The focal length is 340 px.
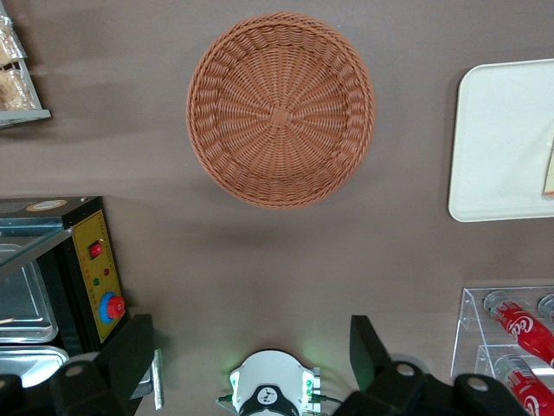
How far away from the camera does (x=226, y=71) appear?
533 millimetres

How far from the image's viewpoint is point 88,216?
0.592 meters

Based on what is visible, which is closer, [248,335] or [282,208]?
[282,208]

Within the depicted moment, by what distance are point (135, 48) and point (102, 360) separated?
566mm

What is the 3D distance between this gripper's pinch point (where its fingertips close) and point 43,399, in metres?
0.086

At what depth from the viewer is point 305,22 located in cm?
47.1

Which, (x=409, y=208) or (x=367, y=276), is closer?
(x=409, y=208)

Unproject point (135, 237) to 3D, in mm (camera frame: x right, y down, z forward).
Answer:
(-284, 50, 662)

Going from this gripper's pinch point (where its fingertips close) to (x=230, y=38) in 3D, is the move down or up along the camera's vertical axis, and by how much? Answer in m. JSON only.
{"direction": "up", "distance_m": 0.304}

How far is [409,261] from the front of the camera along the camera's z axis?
0.652 metres

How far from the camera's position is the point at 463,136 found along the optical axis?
0.568 m

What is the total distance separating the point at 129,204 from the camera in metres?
0.638

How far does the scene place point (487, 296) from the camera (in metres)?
0.661

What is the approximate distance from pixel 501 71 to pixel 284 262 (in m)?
0.490

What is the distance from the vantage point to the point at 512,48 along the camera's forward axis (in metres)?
0.522

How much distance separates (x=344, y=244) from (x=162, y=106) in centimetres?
41.4

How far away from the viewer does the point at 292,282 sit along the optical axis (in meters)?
0.680

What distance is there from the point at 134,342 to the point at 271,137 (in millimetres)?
478

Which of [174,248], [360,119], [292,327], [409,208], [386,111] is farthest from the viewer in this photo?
[292,327]

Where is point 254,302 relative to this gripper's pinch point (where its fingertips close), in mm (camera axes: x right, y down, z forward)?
(-41, 134, 536)

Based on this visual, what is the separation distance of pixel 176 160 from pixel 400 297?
1.683 ft

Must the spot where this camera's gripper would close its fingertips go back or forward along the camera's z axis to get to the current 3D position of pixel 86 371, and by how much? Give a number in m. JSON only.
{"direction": "back", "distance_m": 0.058}

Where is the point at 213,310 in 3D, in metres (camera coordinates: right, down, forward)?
(-0.140, 0.208, 0.711)

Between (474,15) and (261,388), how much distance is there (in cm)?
72.9

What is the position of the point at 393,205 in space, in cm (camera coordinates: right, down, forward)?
(21.0, -1.2, 61.6)

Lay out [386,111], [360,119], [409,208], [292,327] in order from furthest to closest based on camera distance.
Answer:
[292,327] > [409,208] > [386,111] > [360,119]

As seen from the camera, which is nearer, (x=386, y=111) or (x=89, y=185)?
(x=386, y=111)
